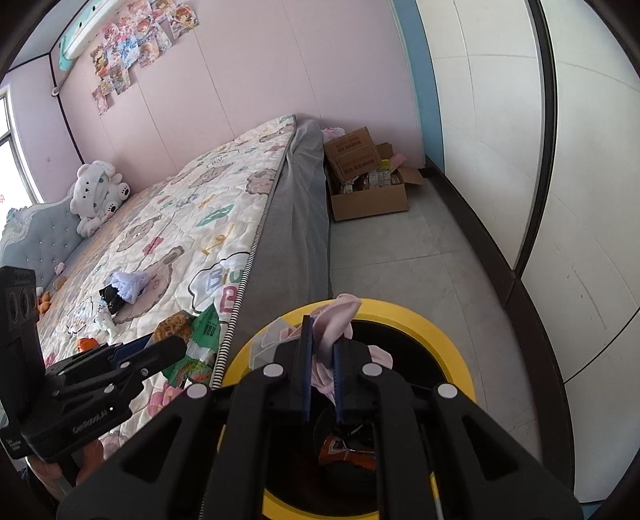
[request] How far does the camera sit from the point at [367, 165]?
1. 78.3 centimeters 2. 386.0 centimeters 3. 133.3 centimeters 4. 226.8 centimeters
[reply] 3
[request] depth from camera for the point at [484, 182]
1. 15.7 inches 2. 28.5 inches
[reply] 2
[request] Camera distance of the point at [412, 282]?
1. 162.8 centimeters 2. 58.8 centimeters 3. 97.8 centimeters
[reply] 3
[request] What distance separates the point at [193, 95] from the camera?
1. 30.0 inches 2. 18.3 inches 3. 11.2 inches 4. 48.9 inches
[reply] 4
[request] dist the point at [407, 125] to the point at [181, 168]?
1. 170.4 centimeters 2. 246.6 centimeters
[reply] 1
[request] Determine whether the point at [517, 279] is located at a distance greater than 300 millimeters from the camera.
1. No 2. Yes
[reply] 2
